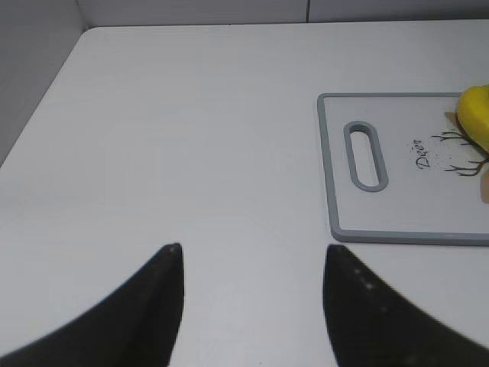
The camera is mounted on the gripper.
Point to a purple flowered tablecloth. not in view
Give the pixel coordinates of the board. (329, 176)
